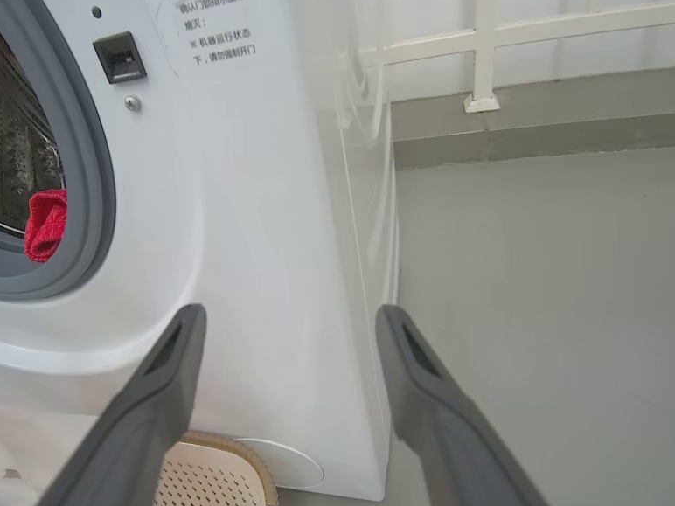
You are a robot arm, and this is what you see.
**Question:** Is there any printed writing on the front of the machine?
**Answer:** Yes, there is Chinese text printed near the top.

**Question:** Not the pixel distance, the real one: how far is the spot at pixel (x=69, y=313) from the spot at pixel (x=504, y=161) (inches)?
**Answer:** around 39.4 inches

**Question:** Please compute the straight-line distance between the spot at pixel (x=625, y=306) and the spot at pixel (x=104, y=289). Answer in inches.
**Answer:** around 27.7 inches

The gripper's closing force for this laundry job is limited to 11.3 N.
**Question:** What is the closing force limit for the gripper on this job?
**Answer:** 11.3 N

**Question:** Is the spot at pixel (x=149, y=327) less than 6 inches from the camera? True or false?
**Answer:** false

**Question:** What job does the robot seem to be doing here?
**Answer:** It seems to be handling laundry at a washing machine.

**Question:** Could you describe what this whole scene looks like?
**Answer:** A white front-loading washing machine with its round opening visible stands on a smooth grey floor, with a bit of red fabric at the edge of the opening. A light-coloured basket with small holes sits below it, and a pale railing runs along a low ledge in the background. Two grey gripper fingers reach in from the bottom of the view.

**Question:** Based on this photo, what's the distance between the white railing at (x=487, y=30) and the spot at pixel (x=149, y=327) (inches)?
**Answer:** around 40.2 inches

